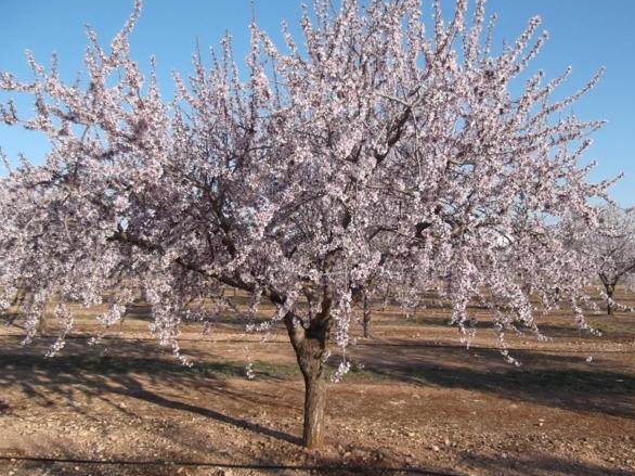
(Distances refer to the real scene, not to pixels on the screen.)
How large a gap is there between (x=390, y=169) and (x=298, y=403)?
252 inches

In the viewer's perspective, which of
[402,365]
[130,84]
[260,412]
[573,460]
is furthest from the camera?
[402,365]

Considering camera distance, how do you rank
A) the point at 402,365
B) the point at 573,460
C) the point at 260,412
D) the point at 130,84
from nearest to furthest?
the point at 130,84 → the point at 573,460 → the point at 260,412 → the point at 402,365

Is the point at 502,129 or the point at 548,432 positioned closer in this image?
the point at 502,129

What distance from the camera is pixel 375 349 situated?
20473 mm

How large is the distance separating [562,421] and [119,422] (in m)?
8.82

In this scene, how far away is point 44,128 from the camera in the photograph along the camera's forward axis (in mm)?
7038

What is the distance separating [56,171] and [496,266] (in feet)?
19.8

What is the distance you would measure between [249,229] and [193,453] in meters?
3.96

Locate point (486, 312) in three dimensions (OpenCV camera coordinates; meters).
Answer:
(10.65, 4.73, 34.89)

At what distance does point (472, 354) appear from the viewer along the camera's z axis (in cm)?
1943

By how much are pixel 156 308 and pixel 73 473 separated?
2.58 meters

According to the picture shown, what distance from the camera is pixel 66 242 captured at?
765cm

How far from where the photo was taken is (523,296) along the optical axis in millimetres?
7365

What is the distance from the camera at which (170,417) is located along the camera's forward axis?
10.8m

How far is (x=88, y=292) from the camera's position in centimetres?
744

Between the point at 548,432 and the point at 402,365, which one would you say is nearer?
the point at 548,432

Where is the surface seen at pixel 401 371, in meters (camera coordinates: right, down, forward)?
(2.50, 3.96, 16.40)

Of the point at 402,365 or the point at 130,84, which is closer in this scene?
the point at 130,84

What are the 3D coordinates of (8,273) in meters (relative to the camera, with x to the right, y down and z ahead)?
(-4.13, 0.48, 7.29)

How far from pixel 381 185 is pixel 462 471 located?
4445 mm

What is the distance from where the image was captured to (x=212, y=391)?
13431mm

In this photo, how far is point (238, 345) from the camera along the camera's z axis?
2083 centimetres
